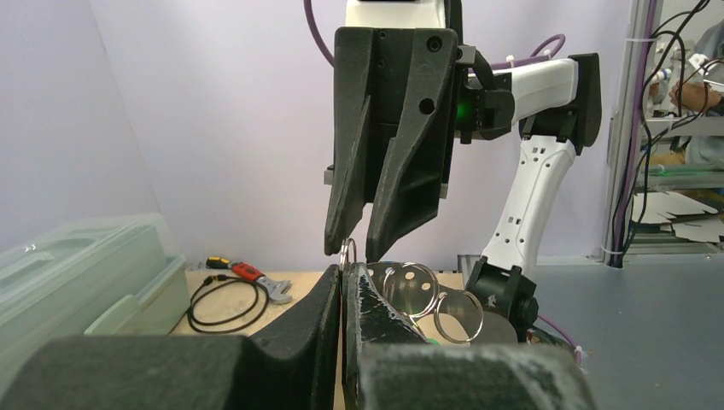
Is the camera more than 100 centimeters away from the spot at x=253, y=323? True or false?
false

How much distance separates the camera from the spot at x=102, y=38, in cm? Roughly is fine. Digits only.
78

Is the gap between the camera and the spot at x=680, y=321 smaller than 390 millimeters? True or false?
false

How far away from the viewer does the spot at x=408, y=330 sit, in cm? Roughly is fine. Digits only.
8

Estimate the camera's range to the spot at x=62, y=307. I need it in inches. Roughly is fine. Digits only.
19

